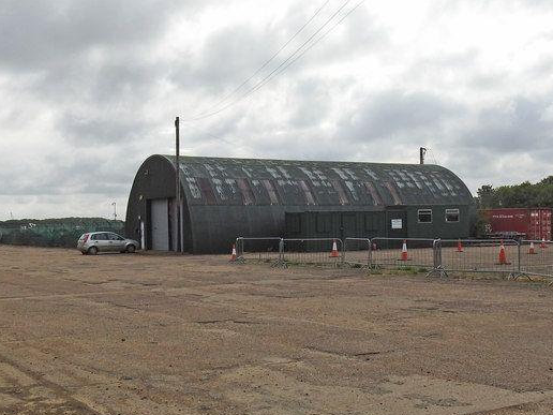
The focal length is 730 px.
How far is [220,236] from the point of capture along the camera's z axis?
42590mm

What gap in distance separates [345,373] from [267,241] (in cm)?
3462

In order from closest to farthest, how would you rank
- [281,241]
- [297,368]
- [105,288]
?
[297,368] → [105,288] → [281,241]

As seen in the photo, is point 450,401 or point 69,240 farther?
point 69,240

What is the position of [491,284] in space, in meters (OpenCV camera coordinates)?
(5.80, 2.08, 19.68)

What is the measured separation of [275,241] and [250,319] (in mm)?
30316

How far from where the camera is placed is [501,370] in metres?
8.59

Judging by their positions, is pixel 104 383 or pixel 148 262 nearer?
pixel 104 383

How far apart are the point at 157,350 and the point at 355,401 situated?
394cm

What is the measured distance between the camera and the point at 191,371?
350 inches

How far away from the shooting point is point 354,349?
10.2m

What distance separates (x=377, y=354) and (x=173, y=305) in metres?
7.27

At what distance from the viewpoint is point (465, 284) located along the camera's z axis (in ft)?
65.2

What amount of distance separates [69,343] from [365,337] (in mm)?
4439

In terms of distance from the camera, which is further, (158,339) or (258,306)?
(258,306)

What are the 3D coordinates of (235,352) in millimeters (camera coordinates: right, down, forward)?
(-560, 1980, 10148)

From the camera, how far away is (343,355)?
977cm

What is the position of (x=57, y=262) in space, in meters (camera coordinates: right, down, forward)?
(-10.66, 2.66, 36.33)

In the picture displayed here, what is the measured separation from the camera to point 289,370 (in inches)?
349

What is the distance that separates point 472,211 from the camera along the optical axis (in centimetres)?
5067

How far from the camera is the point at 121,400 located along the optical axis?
7.45 m

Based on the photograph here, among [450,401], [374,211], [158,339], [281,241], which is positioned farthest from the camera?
[374,211]

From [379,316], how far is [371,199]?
36568mm
